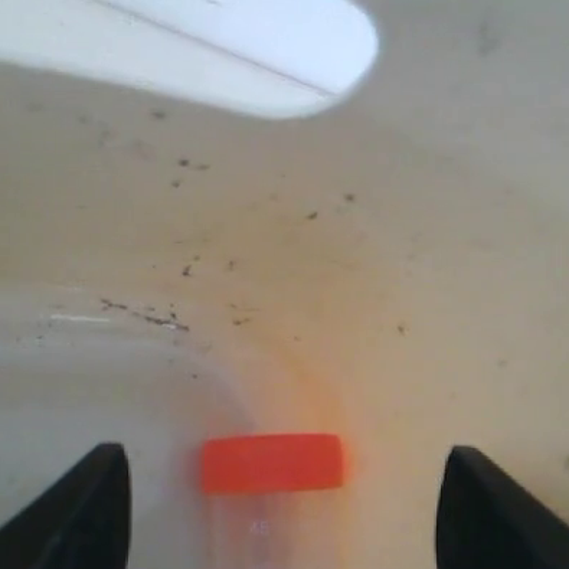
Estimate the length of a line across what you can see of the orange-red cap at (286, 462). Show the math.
Physical span ≈ 3.5 cm
Edges: (201, 467), (343, 459)
Span in the image = √((343 − 201)² + (467 − 459)²) = 142 px
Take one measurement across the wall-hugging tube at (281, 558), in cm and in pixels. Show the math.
Physical span ≈ 3.1 cm
Edges: (211, 558), (337, 558)
Span in the image = 337 − 211 = 126 px
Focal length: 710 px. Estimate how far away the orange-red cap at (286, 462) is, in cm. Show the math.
Distance from the camera = focal length × physical span ÷ span in the image = 710 × 3.5 ÷ 142 = 17.5 cm
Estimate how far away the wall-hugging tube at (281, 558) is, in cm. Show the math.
Distance from the camera = focal length × physical span ÷ span in the image = 710 × 3.1 ÷ 126 = 17.5 cm
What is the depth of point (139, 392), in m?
0.169
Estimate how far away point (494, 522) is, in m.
0.095
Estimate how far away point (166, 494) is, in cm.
16.5
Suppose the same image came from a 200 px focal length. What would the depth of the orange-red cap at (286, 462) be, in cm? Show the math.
Distance from the camera = focal length × physical span ÷ span in the image = 200 × 3.5 ÷ 142 = 4.9 cm
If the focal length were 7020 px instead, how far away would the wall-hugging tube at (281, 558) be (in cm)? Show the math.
Distance from the camera = focal length × physical span ÷ span in the image = 7020 × 3.1 ÷ 126 = 172.7 cm
